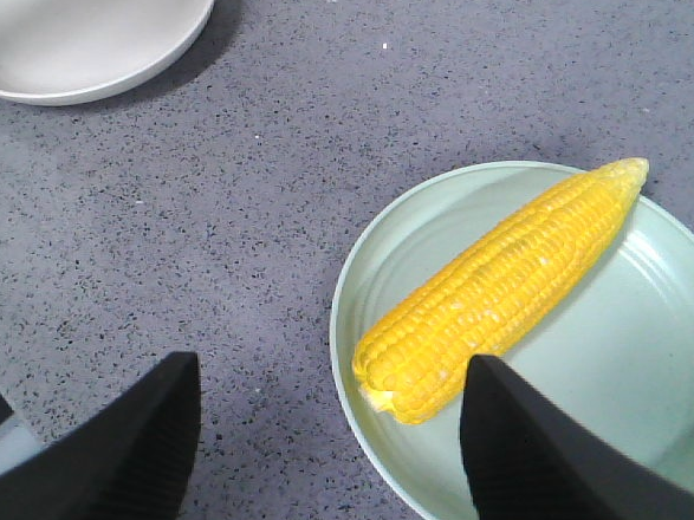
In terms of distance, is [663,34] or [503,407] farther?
[663,34]

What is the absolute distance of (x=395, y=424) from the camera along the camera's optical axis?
0.896 feet

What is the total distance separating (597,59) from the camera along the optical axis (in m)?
0.385

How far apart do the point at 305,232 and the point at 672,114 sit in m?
0.237

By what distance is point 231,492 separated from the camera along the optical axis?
27.2 centimetres

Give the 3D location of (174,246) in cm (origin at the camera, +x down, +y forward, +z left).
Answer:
(-0.8, 32.9, 9.7)

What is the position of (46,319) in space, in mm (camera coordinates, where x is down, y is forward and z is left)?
(32, 311, 160)

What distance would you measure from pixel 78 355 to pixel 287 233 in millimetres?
126

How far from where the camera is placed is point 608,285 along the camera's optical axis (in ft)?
1.012

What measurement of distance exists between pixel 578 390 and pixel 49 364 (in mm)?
264

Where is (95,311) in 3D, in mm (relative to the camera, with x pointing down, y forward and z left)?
(27, 313, 135)

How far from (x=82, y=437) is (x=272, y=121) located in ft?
1.009

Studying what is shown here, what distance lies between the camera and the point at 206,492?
0.272 m

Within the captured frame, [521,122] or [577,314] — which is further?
[521,122]

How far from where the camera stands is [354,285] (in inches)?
11.44

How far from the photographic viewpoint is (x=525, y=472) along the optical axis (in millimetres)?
91

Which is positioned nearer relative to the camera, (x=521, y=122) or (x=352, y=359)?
(x=352, y=359)

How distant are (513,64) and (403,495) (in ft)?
0.917

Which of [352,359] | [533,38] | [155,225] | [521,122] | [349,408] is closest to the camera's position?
[349,408]

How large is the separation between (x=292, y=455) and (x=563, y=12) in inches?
13.35

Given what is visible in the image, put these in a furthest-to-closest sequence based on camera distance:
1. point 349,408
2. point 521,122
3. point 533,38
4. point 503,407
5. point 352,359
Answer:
point 533,38 > point 521,122 > point 352,359 > point 349,408 > point 503,407

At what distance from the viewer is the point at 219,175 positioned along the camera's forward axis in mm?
350

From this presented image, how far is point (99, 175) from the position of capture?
0.352m
